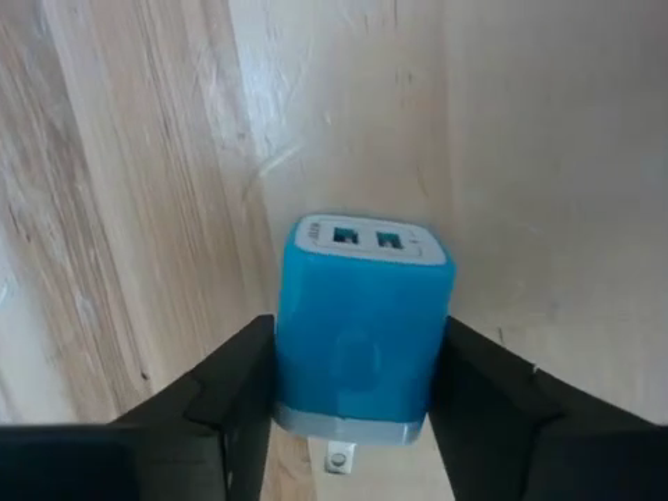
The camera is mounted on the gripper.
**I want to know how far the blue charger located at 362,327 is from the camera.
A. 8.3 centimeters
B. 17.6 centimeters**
A. 8.3 centimeters

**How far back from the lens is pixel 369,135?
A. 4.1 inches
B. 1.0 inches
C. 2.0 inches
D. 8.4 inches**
A. 4.1 inches

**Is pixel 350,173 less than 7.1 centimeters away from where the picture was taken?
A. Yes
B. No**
B. No

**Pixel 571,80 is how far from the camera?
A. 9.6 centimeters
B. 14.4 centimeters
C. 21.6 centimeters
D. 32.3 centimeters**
A. 9.6 centimeters

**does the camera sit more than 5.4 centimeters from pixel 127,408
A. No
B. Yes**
B. Yes

